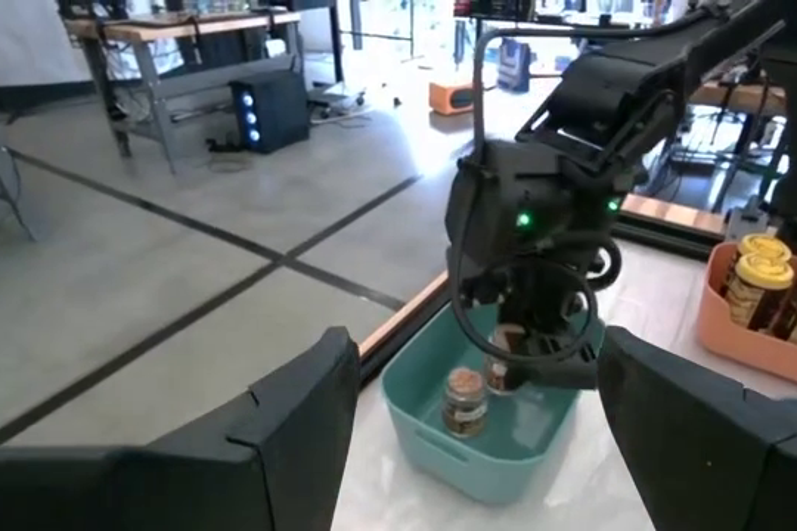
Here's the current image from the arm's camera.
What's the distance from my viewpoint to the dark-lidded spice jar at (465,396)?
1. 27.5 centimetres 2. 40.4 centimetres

2. 40.4 centimetres

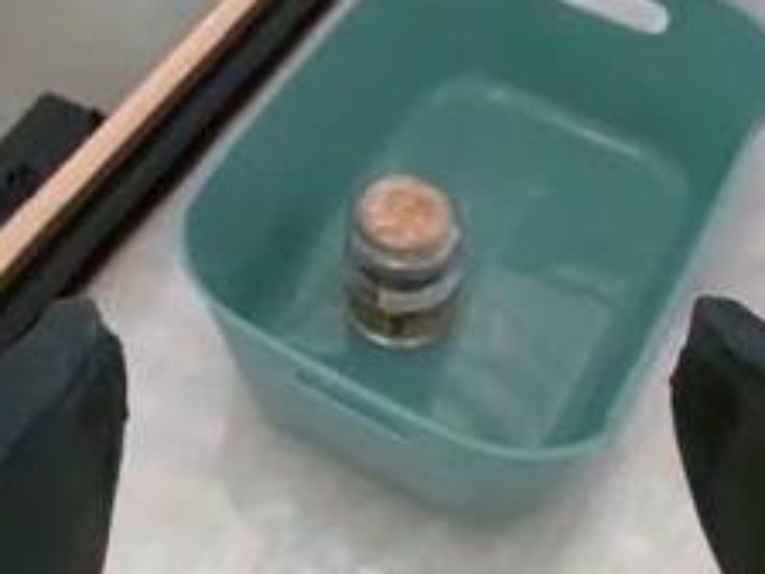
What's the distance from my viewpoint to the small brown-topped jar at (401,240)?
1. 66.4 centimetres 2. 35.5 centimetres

2. 35.5 centimetres

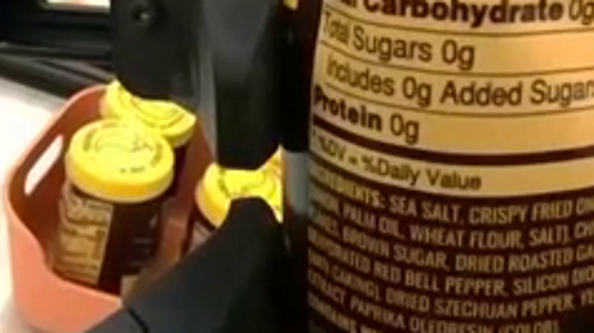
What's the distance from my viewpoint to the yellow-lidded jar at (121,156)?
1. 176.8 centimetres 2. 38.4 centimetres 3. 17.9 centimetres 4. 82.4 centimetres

2. 38.4 centimetres

